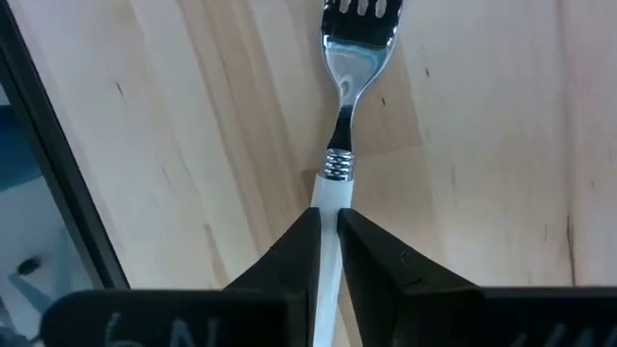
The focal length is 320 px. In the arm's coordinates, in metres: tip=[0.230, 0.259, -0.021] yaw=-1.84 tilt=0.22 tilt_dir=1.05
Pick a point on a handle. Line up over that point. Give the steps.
Handle: at (333, 192)
Where the gripper would land: (337, 227)
Error right in the image ≈ -0.002 m
Error up in the image ≈ 0.014 m
Image right, in the arm's axes = (cos(yaw), sin(yaw)) = (cos(-1.84), sin(-1.84)) = (-0.266, -0.964)
Image up, in the arm's axes = (-sin(yaw), cos(yaw)) = (0.964, -0.266)
Move = error right × image right + error up × image up = -0.002 × (-0.266, -0.964) + 0.014 × (0.964, -0.266) = (0.014, -0.002) m
Target = tip + move = (0.230, 0.259) + (0.014, -0.002) = (0.244, 0.257) m
Length of the move = √(0.014² + (-0.002)²) = 0.014 m
Lined up before the move (within 0.02 m)? 0.014 < 0.02, so yes
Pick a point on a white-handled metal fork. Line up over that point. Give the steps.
White-handled metal fork: at (359, 35)
Where the gripper would land: (337, 227)
Error right in the image ≈ 0.004 m
Error up in the image ≈ 0.061 m
Image right, in the arm's axes = (cos(yaw), sin(yaw)) = (cos(-1.84), sin(-1.84)) = (-0.266, -0.964)
Image up, in the arm's axes = (-sin(yaw), cos(yaw)) = (0.964, -0.266)
Move = error right × image right + error up × image up = 0.004 × (-0.266, -0.964) + 0.061 × (0.964, -0.266) = (0.058, -0.020) m
Target = tip + move = (0.230, 0.259) + (0.058, -0.020) = (0.288, 0.239) m
Length of the move = √(0.058² + (-0.020)²) = 0.061 m
Lined up before the move (within 0.02 m)? 0.061 ≥ 0.02, so no
